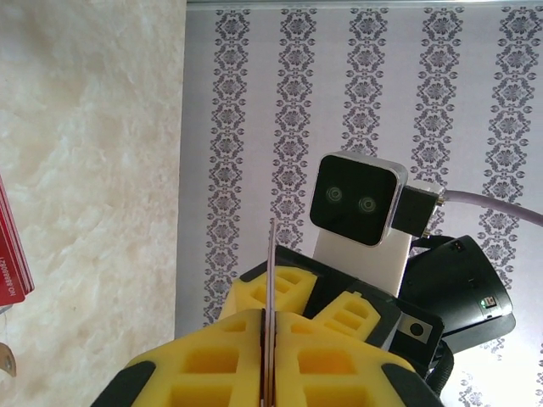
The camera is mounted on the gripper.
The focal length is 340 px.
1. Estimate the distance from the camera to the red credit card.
7.8 in
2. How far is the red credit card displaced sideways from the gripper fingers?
left 5.9 in
